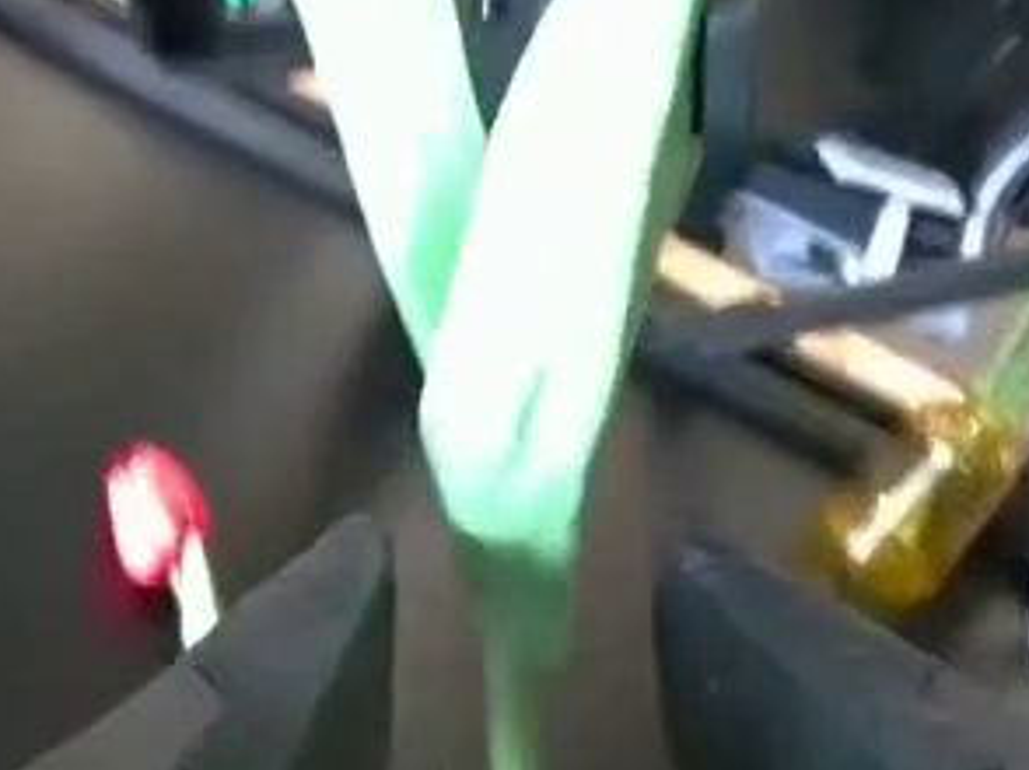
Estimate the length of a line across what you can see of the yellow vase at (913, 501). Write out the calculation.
Physical span ≈ 5.9 cm
Opposite edges: (865, 469), (970, 538)
Apparent span = √((970 − 865)² + (538 − 469)²) = 126 px
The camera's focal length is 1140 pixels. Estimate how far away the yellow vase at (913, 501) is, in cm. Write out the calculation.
Distance from the camera = focal length × physical span / apparent span = 1140 × 5.9 / 126 = 53.4 cm
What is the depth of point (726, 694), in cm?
8.6
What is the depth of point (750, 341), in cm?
65.3
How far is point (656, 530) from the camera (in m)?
0.544
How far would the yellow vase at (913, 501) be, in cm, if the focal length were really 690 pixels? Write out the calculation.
Distance from the camera = focal length × physical span / apparent span = 690 × 5.9 / 126 = 32.3 cm
